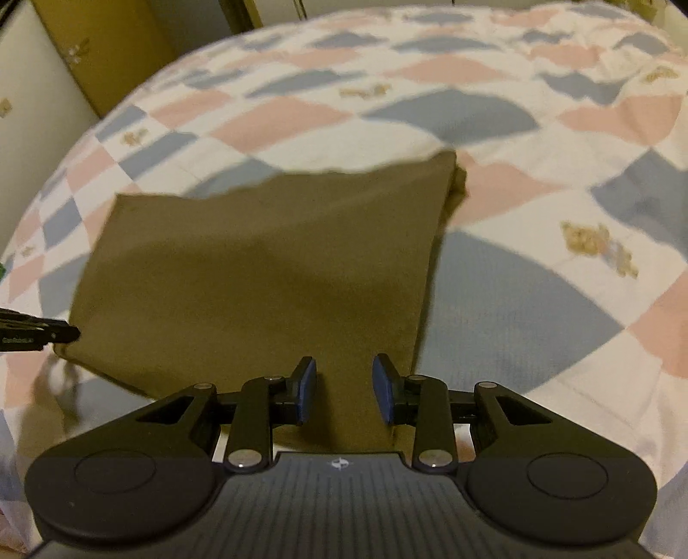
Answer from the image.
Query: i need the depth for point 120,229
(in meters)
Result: 0.303 meters or so.
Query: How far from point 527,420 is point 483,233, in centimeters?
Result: Just about 16.7 centimeters.
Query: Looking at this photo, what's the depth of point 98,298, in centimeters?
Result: 25.9 centimeters or so.
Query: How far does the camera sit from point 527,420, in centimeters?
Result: Estimated at 6.9 centimeters.
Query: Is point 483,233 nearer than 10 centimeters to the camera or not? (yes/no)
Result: no
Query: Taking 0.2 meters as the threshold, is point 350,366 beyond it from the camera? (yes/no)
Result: no
